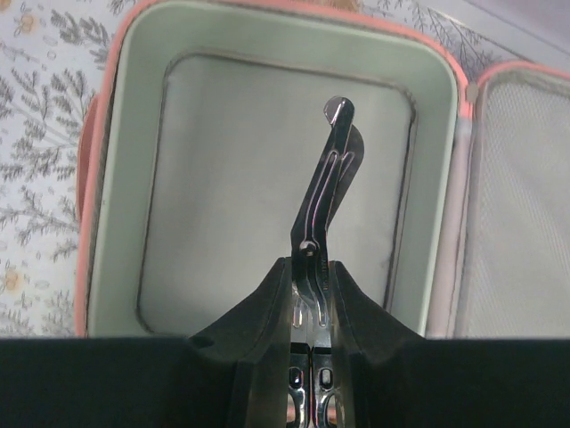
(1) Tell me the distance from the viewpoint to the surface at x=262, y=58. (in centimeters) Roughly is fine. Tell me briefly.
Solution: Roughly 31 cm from the viewpoint.
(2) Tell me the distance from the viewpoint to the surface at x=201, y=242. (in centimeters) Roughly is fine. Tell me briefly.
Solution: Roughly 32 cm from the viewpoint.
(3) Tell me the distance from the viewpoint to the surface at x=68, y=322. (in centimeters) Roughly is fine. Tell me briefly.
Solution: Roughly 33 cm from the viewpoint.
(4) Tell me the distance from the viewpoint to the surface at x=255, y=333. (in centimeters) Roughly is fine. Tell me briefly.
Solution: Roughly 8 cm from the viewpoint.
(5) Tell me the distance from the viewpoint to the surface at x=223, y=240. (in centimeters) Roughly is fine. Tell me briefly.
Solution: Roughly 32 cm from the viewpoint.
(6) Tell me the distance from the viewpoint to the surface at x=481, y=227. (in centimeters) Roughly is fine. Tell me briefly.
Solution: Roughly 25 cm from the viewpoint.
